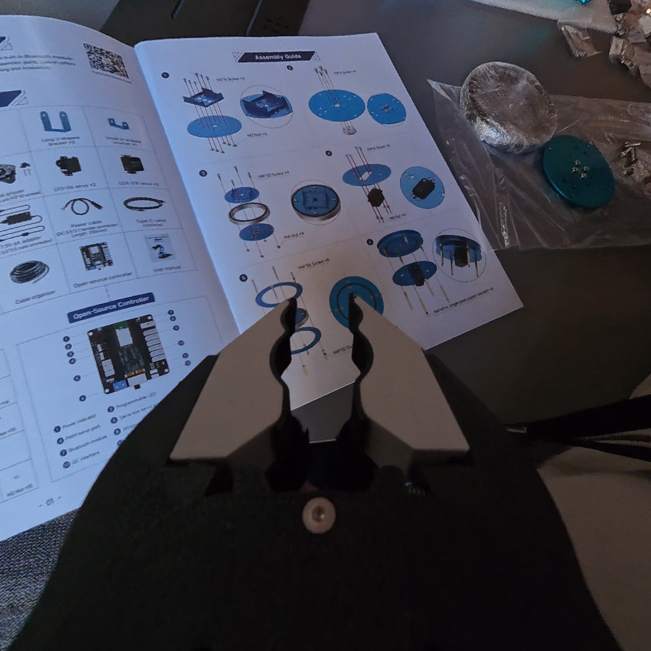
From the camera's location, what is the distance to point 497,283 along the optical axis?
8.60 inches

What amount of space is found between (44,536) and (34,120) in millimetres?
1008

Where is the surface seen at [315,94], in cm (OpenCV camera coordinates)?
(-0.8, -19.1, 22.6)

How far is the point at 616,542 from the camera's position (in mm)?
113

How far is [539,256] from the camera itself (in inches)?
9.20

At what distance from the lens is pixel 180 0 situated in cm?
22.1

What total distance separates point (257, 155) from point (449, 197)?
158 mm

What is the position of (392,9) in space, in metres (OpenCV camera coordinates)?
(0.066, -0.312, 0.270)

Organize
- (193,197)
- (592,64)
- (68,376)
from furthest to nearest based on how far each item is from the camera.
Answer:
(592,64) → (193,197) → (68,376)

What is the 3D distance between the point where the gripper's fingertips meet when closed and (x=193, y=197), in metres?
0.12

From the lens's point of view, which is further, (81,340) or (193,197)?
(193,197)

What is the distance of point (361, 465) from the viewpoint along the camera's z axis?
0.550 ft

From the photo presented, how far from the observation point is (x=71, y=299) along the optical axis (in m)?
0.14

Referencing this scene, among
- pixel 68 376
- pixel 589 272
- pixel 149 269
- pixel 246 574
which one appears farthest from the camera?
pixel 589 272

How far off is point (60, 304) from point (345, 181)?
19.6 centimetres

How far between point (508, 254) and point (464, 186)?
0.07 metres

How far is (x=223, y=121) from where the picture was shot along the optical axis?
200mm

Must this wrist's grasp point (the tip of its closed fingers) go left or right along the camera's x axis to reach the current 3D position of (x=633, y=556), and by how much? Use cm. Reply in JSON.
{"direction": "right", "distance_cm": 16.7}

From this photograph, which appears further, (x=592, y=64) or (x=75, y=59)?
(x=592, y=64)

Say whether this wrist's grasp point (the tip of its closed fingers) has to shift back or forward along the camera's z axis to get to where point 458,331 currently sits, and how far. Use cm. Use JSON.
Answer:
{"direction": "forward", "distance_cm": 5.0}

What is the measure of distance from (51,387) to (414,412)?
0.553 feet

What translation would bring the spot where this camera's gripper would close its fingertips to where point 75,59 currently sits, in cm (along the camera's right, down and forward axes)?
(-15.8, -15.4, 2.0)

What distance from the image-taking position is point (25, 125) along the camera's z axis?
155 mm

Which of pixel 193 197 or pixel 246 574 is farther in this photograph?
pixel 193 197

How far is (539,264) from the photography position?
0.760ft

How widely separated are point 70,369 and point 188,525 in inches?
5.34

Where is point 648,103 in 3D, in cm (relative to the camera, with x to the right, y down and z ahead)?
(37.2, -25.5, 31.5)
